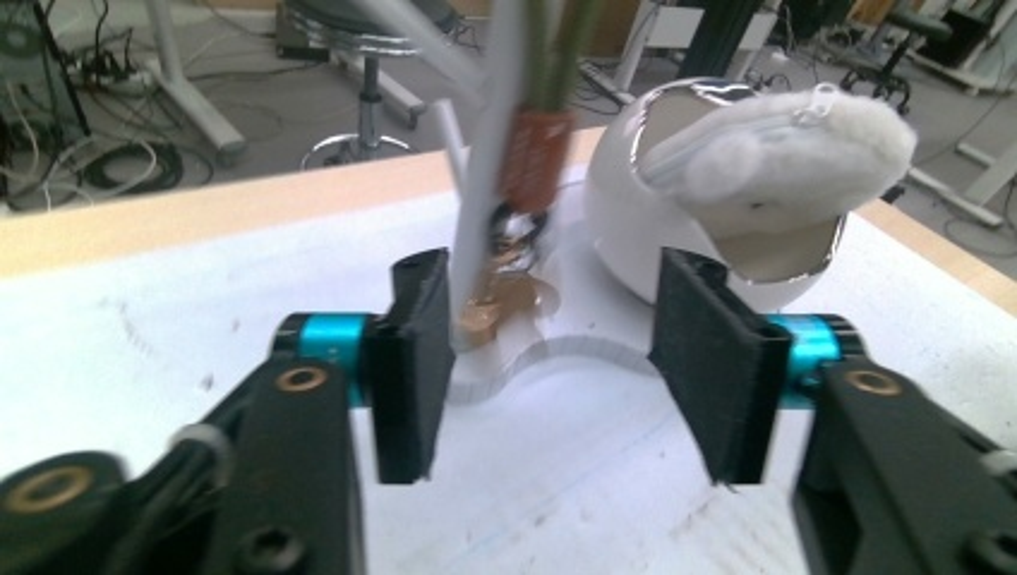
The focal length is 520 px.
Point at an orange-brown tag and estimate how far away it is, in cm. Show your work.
Location: (540, 128)
Opposite edges: (521, 213), (546, 113)
Apparent size = √((546 - 521)² + (213 - 113)²) = 103 px
Real size ≈ 3.4 cm
Distance = focal length · real size / apparent size = 520 · 3.4 / 103 = 17.2 cm
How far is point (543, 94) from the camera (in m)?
0.160
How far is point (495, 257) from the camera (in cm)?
19.7
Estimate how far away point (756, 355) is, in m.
0.075
